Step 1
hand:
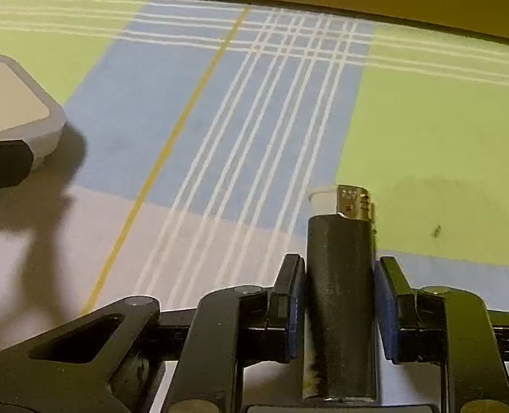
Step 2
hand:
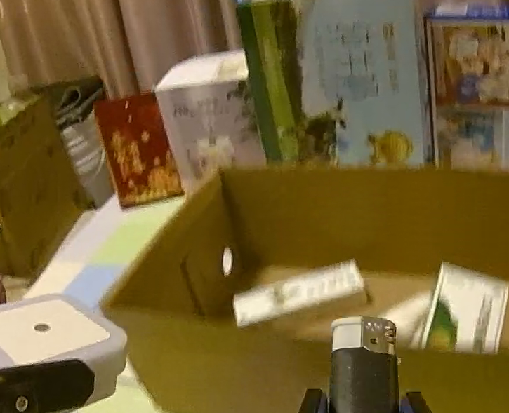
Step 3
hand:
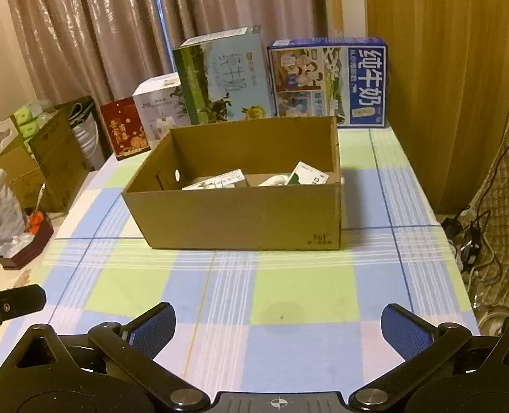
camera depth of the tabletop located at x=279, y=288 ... 17.5 inches
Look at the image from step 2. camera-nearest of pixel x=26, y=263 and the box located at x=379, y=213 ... the box located at x=379, y=213
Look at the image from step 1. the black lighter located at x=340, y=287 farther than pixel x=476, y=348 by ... 2.4 inches
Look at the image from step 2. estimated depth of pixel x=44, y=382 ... 6.6 inches
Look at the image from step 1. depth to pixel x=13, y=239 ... 8.0 inches
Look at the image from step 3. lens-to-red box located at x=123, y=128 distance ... 31.2 inches
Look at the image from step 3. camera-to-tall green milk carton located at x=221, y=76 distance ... 26.9 inches
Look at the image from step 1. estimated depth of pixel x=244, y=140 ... 8.5 inches
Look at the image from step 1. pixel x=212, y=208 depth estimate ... 7.8 inches
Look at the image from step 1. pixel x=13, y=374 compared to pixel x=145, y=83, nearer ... pixel x=13, y=374
